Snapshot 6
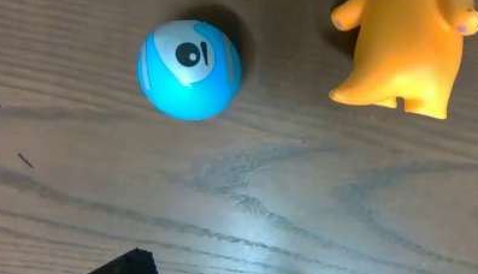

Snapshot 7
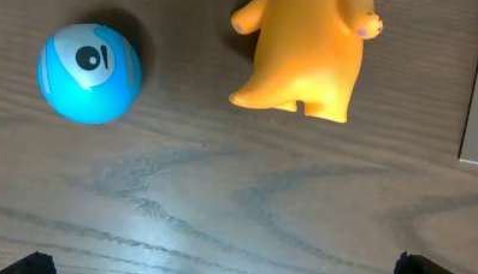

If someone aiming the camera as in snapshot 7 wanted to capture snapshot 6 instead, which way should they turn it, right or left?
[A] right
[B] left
B
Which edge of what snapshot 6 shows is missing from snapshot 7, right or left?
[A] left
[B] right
A
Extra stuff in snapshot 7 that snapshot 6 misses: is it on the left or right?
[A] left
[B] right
B
